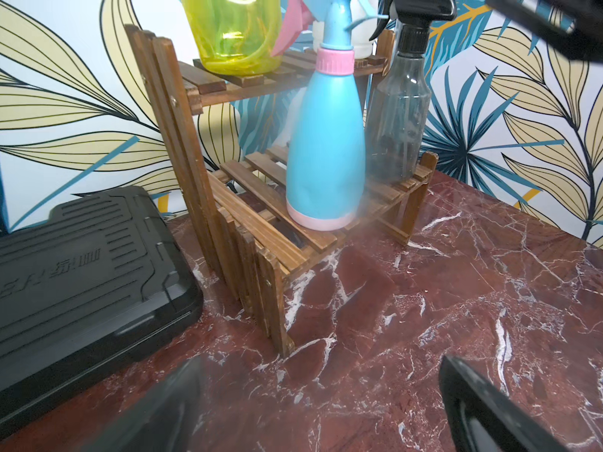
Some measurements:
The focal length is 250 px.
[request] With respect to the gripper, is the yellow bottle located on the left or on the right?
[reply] left
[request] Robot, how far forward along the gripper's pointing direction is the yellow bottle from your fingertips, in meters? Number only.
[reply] 0.194
